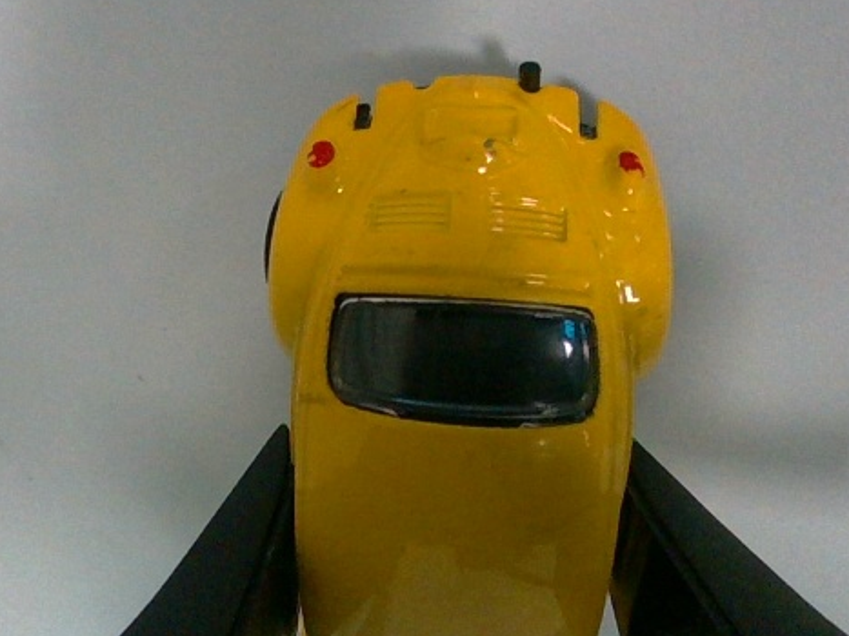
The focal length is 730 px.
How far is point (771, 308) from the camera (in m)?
0.098
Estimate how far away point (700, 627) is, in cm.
6.8
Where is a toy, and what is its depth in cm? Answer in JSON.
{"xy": [469, 242], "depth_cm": 7.1}
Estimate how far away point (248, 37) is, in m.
0.094
